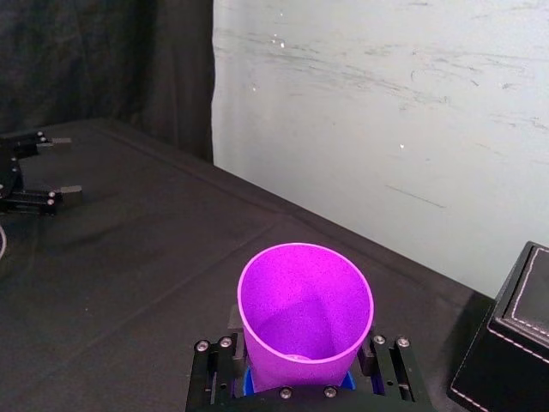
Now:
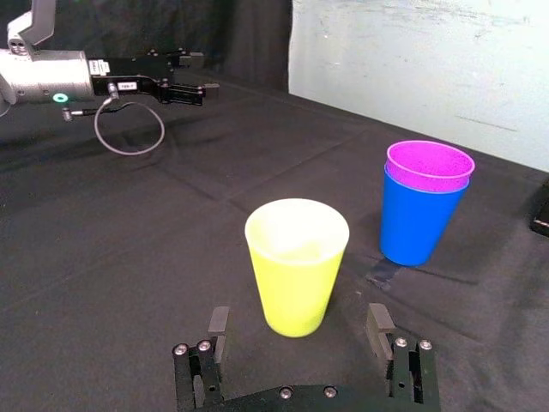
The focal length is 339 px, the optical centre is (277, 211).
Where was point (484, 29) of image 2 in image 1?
[408, 103]
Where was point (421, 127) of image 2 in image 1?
[350, 195]
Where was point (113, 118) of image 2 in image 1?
out of view
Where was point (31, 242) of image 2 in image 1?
out of view
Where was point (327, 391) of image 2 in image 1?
on the gripper
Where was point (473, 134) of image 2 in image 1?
[403, 205]
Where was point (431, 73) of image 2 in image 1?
[360, 140]
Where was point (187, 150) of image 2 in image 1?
[48, 259]
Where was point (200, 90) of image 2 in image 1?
[51, 198]
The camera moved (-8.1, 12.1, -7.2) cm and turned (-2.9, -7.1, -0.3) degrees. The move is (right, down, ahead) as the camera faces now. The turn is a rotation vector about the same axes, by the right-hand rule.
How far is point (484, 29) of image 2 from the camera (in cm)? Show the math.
In image 1: (408, 103)
Lens distortion: small
Without the rotation = (408, 103) rotated by (2.9, 7.1, 0.3) degrees = (463, 78)
Disparity in y = 78 - 29 = 49 px
Pixels from centre = 78 - 211 = -133 px
Depth = (focal length × move down - pixels from centre × move ahead) / disparity = (339 × 12.1 - (-133) × (-7.2)) / 49 = (4101.9 - 957.6) / 49 = 3144.3 / 49 = 64.2 cm
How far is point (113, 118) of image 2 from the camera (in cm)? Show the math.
In image 1: out of view, so can't triangulate
Estimated depth ≈ 59.1 cm
